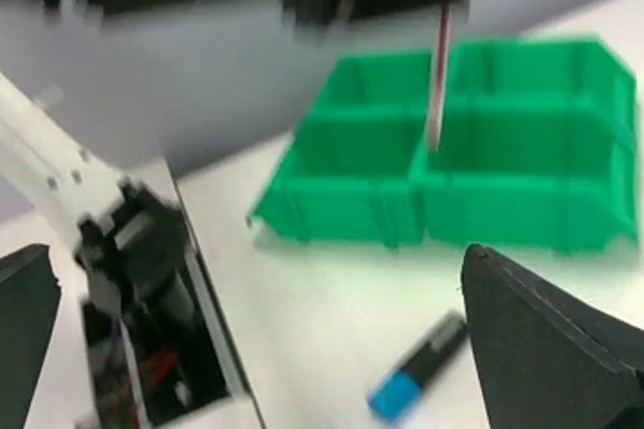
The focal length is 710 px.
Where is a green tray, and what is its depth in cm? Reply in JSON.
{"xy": [534, 163], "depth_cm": 66.4}
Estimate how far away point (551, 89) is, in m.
0.742
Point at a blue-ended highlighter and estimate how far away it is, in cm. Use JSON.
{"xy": [439, 346], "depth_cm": 53.7}
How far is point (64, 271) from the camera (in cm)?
76.6
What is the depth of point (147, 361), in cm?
61.9
